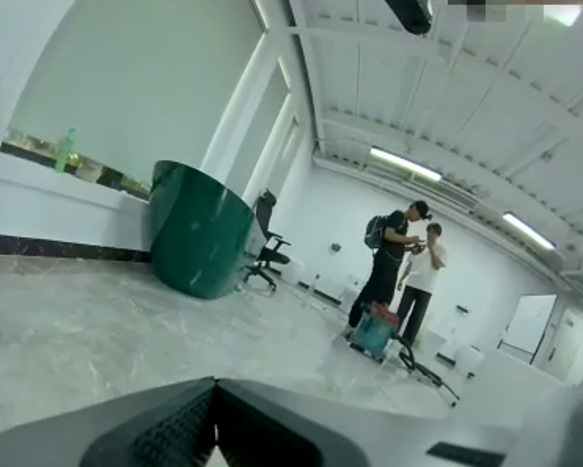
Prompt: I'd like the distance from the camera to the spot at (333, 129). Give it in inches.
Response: roughly 169 in

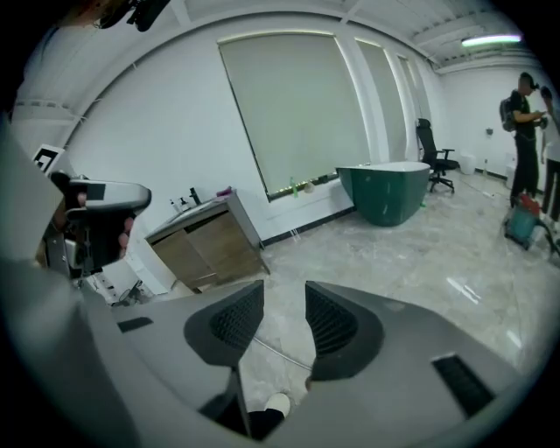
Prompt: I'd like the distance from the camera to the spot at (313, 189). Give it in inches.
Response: roughly 60 in

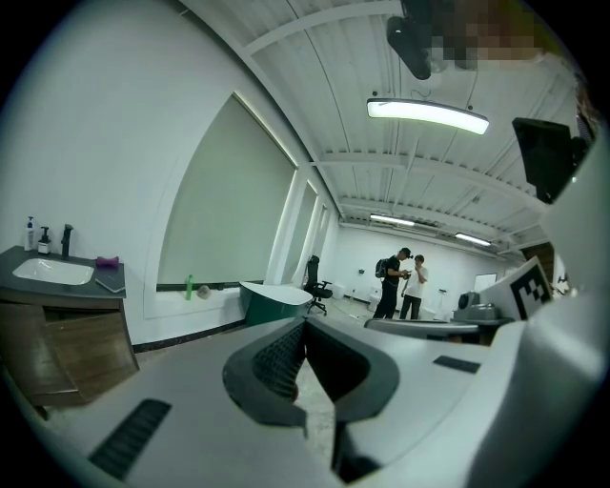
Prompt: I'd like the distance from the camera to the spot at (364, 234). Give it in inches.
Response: roughly 187 in

